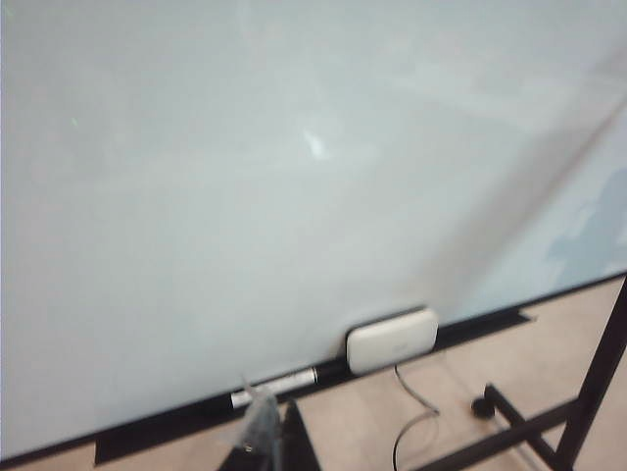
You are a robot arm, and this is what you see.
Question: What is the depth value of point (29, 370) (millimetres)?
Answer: 428 mm.

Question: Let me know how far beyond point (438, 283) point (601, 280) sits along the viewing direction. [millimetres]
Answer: 152 mm.

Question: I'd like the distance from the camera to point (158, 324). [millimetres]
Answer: 459 mm.

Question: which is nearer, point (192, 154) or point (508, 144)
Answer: Point (192, 154).

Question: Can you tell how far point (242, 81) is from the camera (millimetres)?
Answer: 379 mm.

